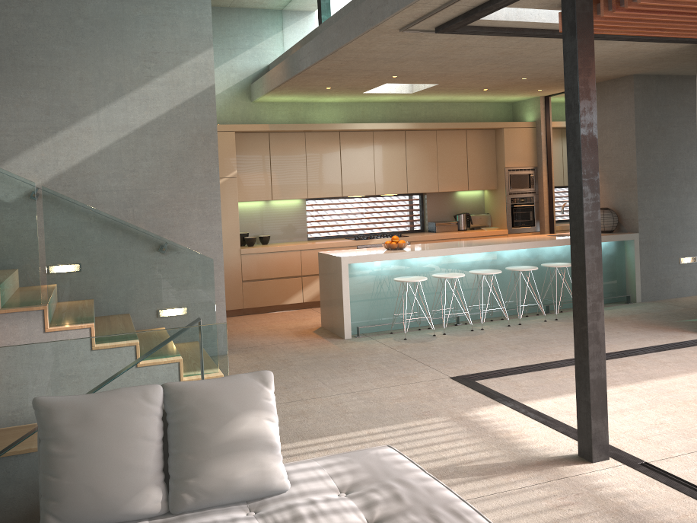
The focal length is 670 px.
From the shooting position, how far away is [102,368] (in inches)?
128

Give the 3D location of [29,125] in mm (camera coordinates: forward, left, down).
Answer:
(6121, 2976, -1259)

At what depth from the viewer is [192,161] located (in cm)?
668

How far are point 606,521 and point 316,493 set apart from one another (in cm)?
147

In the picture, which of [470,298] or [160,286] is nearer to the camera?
[160,286]

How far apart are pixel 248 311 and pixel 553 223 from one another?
4963 mm

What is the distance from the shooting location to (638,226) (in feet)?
28.8

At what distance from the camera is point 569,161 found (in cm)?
391

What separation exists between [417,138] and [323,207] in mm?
1759

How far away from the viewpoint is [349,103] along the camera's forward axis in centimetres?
1004

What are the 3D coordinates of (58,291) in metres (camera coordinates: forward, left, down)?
(5.12, 2.21, 0.23)

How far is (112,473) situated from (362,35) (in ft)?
13.9

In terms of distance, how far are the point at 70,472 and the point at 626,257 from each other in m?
7.97

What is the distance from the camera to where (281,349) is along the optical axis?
23.2ft

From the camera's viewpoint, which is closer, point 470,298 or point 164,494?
point 164,494

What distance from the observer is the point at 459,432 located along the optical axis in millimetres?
4550

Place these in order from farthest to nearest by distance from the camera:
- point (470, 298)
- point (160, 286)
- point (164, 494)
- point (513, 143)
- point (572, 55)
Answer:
point (513, 143), point (470, 298), point (160, 286), point (572, 55), point (164, 494)

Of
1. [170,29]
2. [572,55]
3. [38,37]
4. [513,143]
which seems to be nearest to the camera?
[572,55]

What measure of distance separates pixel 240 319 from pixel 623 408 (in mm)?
5176

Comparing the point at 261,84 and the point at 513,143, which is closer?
the point at 261,84

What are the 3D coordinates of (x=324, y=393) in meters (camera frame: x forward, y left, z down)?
(5.53, 0.19, 1.05)

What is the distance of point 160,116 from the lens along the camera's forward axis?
257 inches

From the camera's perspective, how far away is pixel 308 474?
9.93ft
